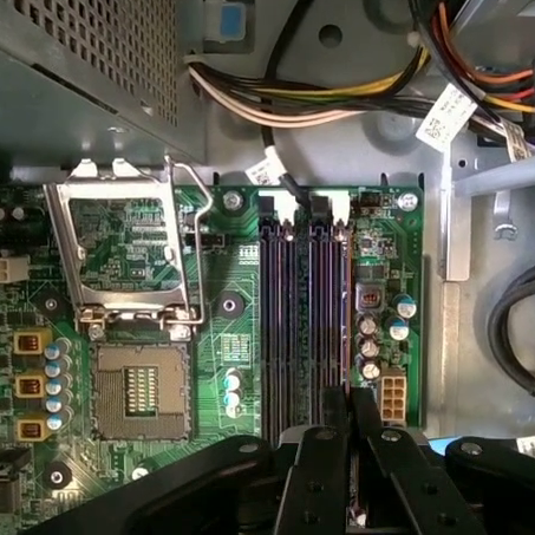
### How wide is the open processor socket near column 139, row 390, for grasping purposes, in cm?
4.0 cm

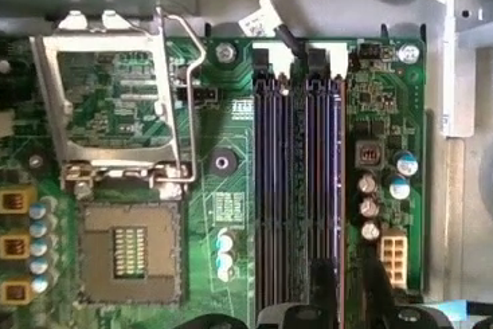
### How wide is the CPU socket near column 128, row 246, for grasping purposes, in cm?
4.0 cm

